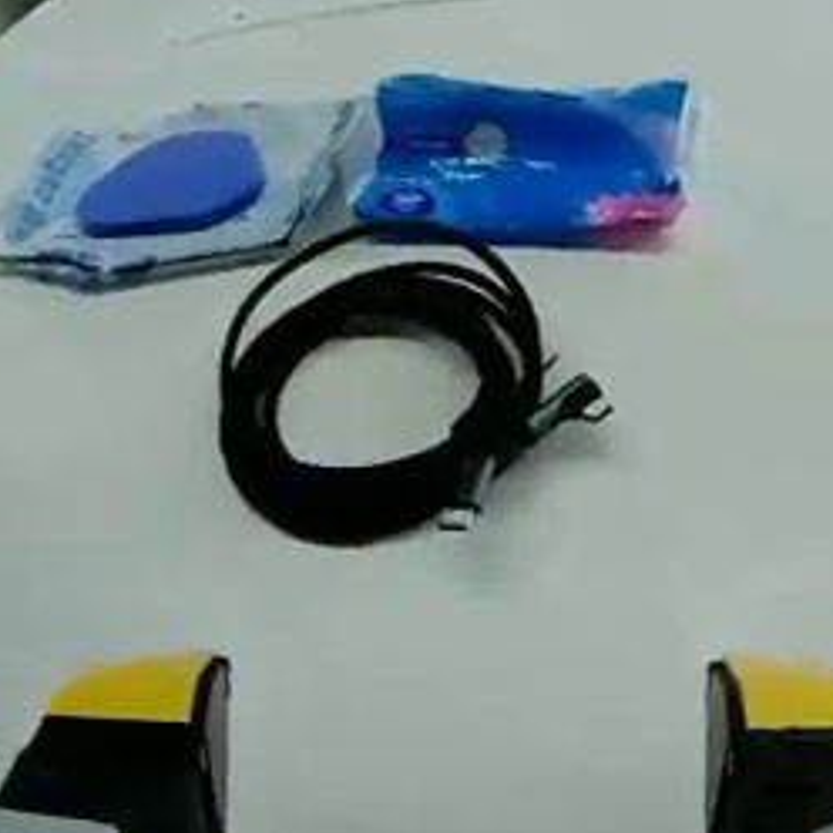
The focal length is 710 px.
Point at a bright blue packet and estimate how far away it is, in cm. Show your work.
Location: (498, 162)
Opposite edges: (378, 157), (681, 165)
Size in pixels = sqrt((681 - 378)^2 + (165 - 157)^2) = 303 px
Actual size ≈ 12.5 cm
Distance from the camera = focal length * actual size / size in pixels = 710 * 12.5 / 303 = 29.3 cm
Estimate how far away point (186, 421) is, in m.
0.235
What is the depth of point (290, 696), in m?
0.166
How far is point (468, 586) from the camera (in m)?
0.180
